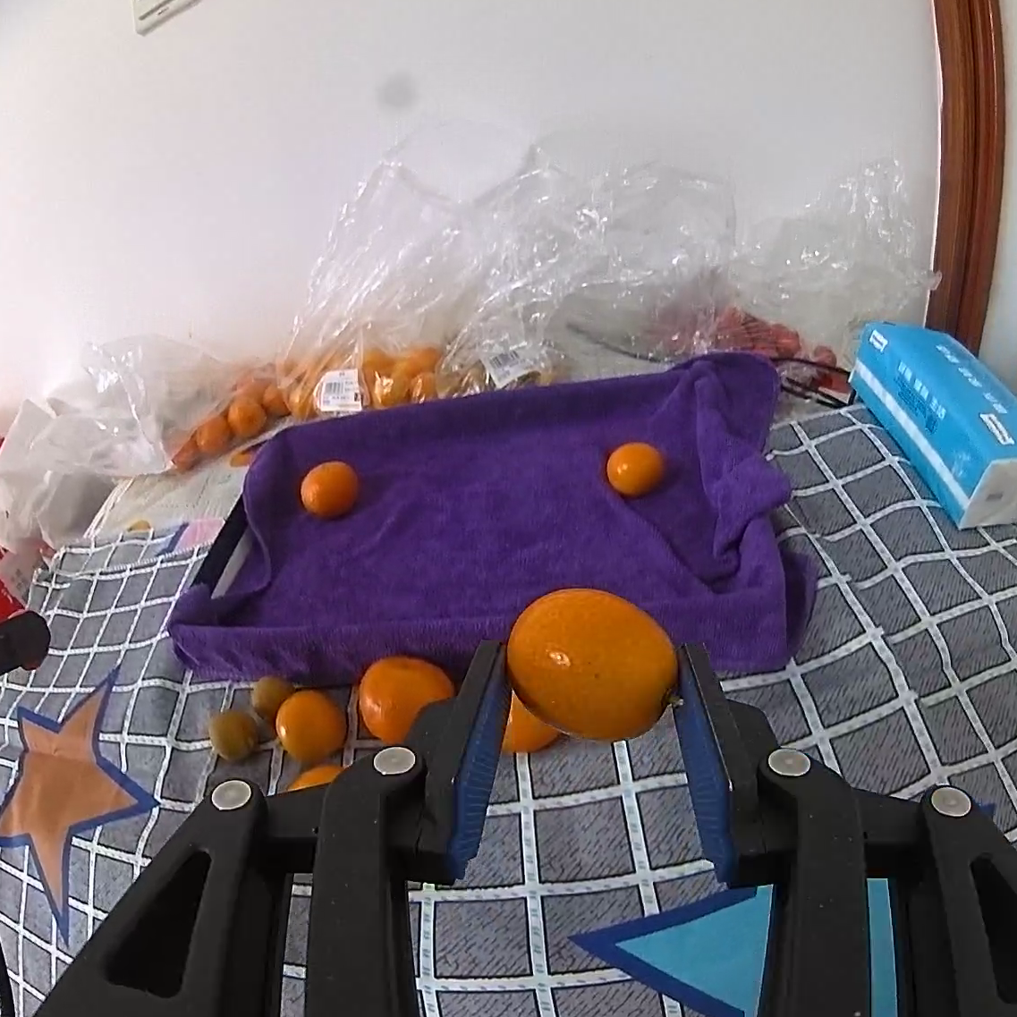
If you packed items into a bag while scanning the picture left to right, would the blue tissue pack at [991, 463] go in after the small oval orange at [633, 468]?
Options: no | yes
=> yes
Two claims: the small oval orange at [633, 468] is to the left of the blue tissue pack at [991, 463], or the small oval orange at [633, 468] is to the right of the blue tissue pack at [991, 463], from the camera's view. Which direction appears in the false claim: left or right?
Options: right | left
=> right
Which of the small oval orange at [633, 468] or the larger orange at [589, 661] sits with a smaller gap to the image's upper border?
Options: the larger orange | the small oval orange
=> the small oval orange
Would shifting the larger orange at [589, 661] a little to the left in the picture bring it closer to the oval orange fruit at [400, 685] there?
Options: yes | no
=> yes
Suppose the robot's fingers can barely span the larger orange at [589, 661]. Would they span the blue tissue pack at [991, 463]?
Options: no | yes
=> no
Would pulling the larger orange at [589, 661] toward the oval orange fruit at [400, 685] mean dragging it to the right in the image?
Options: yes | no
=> no
